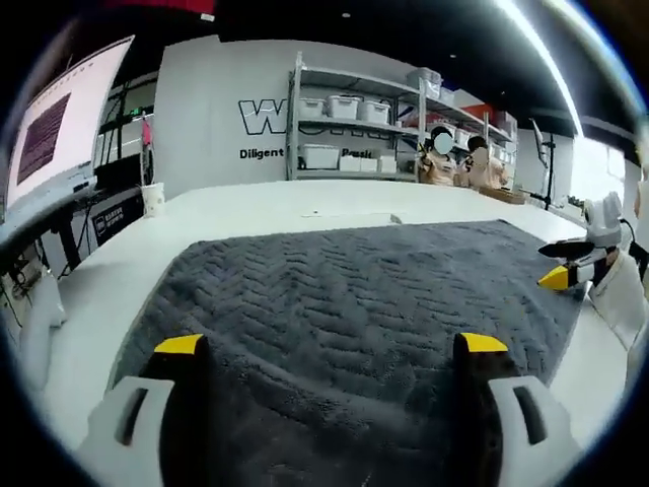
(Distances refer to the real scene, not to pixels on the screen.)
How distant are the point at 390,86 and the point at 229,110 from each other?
6.330ft

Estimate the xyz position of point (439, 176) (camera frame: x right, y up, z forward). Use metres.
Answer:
(0.928, 0.562, 1.565)

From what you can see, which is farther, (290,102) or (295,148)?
(290,102)

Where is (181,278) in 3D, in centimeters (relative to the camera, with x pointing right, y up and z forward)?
(-15.8, -3.8, 18.8)

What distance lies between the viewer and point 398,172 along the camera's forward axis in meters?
2.514

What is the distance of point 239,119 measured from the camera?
209.0 cm

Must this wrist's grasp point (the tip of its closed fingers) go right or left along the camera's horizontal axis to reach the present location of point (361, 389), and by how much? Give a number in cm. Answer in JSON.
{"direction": "right", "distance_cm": 2.1}

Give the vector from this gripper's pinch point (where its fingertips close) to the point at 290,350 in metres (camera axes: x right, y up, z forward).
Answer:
(-0.022, -0.019, 0.001)

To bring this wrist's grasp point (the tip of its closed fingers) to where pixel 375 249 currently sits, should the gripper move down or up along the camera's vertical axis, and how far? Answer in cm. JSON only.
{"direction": "up", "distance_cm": 4.3}

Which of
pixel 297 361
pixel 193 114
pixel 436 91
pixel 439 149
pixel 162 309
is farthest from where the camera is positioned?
pixel 436 91

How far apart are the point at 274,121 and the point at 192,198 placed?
2.081m

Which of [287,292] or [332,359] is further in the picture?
[287,292]

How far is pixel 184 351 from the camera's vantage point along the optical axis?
0.079 metres

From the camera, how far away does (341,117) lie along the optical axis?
6.203 ft

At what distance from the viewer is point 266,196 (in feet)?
1.998

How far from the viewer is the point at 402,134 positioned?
257.7 centimetres

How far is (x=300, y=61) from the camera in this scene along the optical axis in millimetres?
1513

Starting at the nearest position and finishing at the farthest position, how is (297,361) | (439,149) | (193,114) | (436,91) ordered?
(297,361)
(439,149)
(193,114)
(436,91)

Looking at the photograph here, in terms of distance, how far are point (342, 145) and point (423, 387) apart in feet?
9.394

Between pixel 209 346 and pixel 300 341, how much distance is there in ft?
0.211

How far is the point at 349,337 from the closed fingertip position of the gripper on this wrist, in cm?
2.7

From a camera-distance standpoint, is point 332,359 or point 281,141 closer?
point 332,359

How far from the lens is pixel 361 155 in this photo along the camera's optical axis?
9.013 feet

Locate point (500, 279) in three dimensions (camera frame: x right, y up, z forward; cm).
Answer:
(21.4, -4.5, 20.1)

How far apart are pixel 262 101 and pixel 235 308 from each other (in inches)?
106.70

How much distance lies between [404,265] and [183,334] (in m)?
0.230

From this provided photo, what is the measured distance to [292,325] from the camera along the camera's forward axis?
0.147m
